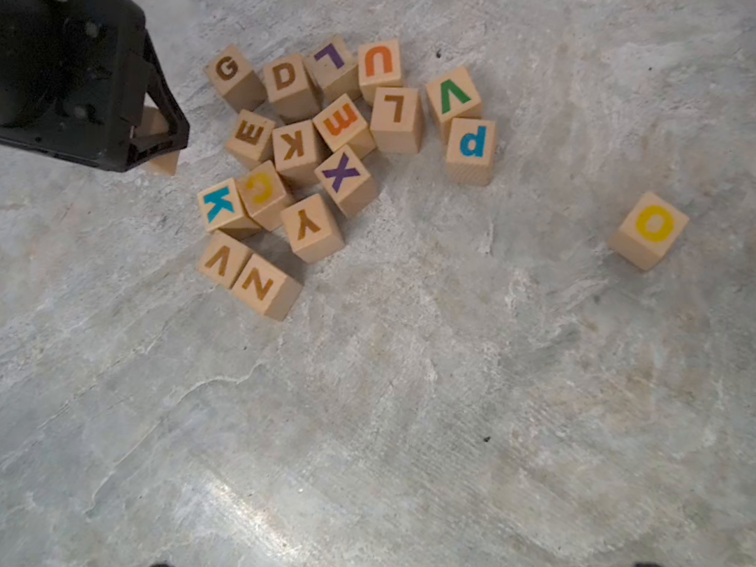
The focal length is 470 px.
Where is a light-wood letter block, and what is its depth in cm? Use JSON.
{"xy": [346, 179], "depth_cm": 31.5}
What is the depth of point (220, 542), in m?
0.322
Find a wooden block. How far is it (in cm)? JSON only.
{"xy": [644, 238], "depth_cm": 27.8}
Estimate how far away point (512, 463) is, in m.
0.298
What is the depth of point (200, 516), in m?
0.327
